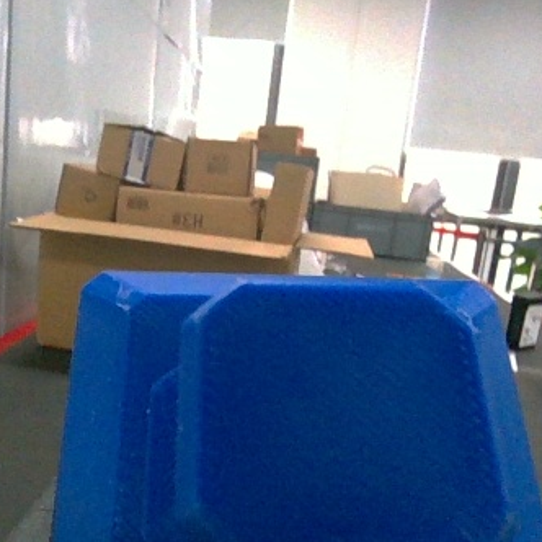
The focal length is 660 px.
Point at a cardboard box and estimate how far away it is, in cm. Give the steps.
Location: (221, 216)
Endpoints: (118, 206), (258, 219)
Apparent size = √((258 - 118)² + (219 - 206)²) = 141 px
Actual size ≈ 26.0 cm
Distance from the camera = focal length × actual size / apparent size = 660 × 26.0 / 141 = 121.7 cm
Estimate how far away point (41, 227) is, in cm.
109.2
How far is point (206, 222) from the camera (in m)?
1.19
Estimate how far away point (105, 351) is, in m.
0.07
